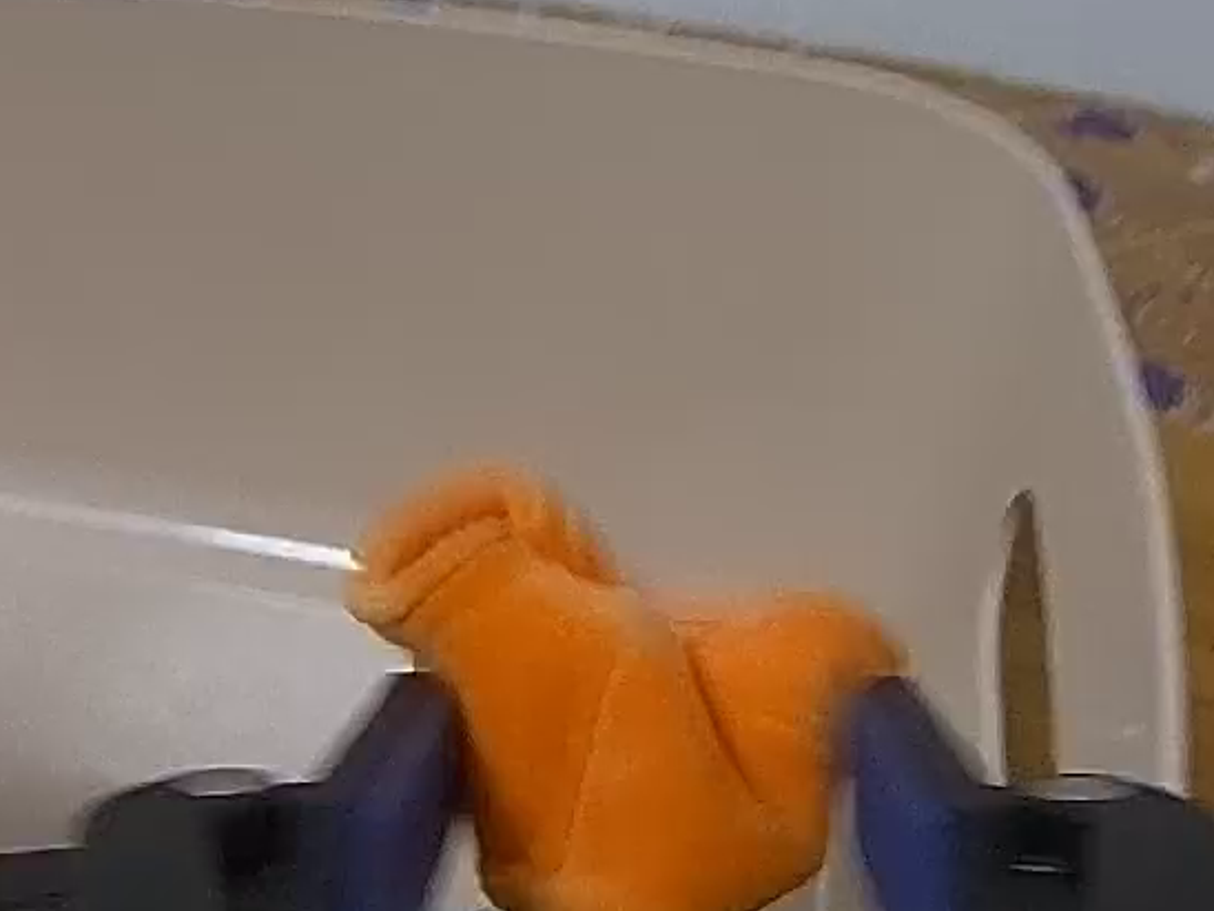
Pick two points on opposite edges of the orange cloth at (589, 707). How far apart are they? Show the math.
True span ~ 2.9 cm
Edges: (510, 910), (635, 592)
Span in the image = sqrt((635 - 510)**2 + (910 - 592)**2) = 342 px
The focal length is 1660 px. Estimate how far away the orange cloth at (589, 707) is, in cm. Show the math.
Distance = focal length * true span / span in the image = 1660 * 2.9 / 342 = 14.1 cm
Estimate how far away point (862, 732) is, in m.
0.122
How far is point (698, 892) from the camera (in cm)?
12.8
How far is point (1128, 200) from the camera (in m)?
0.501
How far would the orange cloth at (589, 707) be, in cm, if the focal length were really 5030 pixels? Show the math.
Distance = focal length * true span / span in the image = 5030 * 2.9 / 342 = 42.7 cm
